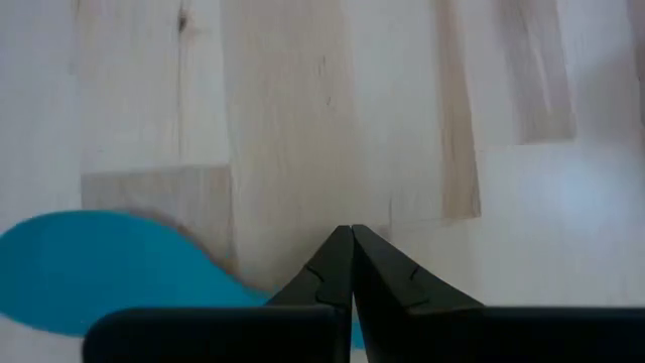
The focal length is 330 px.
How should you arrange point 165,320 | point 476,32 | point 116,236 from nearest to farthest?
1. point 165,320
2. point 116,236
3. point 476,32

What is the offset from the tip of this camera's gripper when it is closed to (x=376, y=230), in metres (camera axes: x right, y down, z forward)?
(0.008, -0.003, 0.003)

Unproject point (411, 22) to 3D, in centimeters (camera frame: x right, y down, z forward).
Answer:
(3.2, -6.0, 11.9)

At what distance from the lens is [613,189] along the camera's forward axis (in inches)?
4.97

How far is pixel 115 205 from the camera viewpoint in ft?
0.334

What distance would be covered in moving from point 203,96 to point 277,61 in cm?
2.8

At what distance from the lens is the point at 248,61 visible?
0.110 meters

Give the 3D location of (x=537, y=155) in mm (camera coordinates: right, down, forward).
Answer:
(81, -11, 123)

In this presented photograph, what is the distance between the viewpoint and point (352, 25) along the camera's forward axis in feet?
0.381

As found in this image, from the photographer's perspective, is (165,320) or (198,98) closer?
(165,320)

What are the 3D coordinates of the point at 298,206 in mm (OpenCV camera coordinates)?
(-9, 7, 109)

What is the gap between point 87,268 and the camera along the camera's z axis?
0.097 meters

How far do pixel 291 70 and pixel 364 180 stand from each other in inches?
1.80

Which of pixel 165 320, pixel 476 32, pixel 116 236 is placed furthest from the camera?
pixel 476 32

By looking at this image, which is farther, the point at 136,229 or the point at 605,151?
the point at 605,151

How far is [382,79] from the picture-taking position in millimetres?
116

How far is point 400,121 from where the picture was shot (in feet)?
0.381

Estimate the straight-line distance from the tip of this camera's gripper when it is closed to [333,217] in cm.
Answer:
1.1

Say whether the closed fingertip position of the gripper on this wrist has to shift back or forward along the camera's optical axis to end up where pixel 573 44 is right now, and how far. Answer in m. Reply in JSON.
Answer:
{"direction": "forward", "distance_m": 0.018}

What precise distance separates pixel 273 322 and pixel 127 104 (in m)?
0.100

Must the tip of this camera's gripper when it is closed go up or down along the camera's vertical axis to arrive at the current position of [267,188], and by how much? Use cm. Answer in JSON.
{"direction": "up", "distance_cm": 1.8}

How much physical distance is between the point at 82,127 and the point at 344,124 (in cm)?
8.4

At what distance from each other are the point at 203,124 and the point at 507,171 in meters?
0.110

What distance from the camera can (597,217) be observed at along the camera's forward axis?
12.5 centimetres

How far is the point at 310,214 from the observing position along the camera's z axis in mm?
110

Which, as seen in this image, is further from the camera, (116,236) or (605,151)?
(605,151)

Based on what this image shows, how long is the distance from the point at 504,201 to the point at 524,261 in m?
0.023
